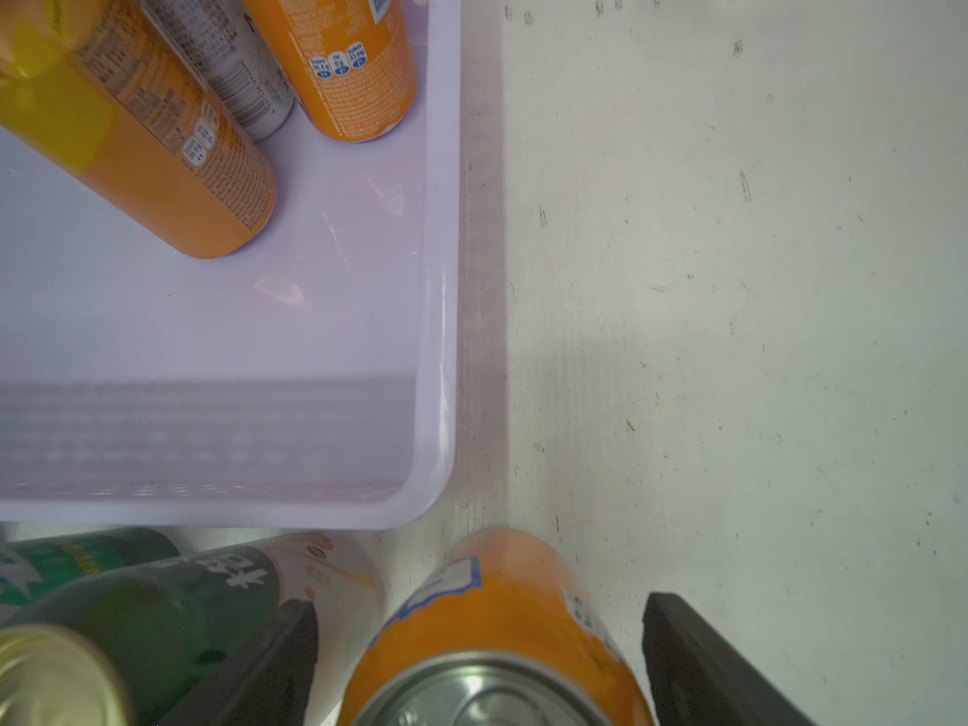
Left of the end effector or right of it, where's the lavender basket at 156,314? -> left
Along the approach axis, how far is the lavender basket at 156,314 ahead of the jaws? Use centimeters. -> 14.6 cm
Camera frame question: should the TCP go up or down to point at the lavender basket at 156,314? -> up
